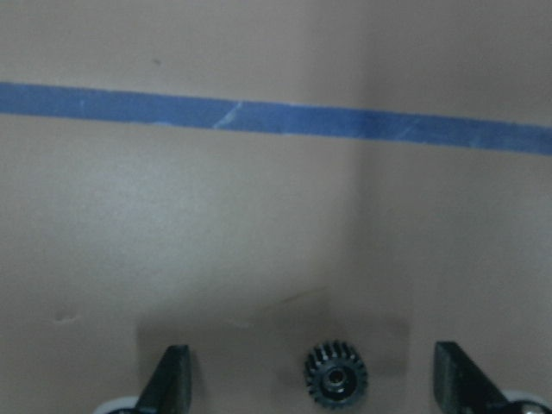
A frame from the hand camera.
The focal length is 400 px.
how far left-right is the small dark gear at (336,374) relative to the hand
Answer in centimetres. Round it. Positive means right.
1
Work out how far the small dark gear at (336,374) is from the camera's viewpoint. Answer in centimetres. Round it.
15
